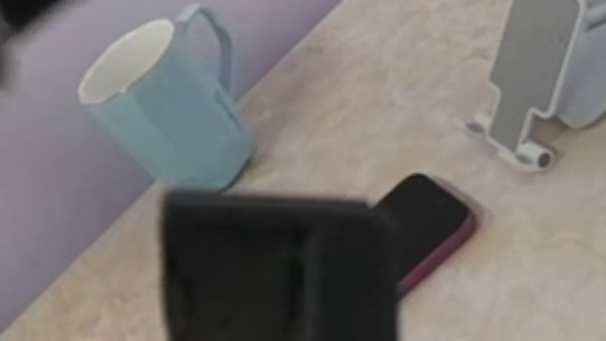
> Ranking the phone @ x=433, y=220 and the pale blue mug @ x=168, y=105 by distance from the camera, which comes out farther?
The pale blue mug.
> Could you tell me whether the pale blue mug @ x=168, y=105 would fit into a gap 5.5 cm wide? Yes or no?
No.
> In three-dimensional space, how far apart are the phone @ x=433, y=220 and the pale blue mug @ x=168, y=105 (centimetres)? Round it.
About 21 cm.
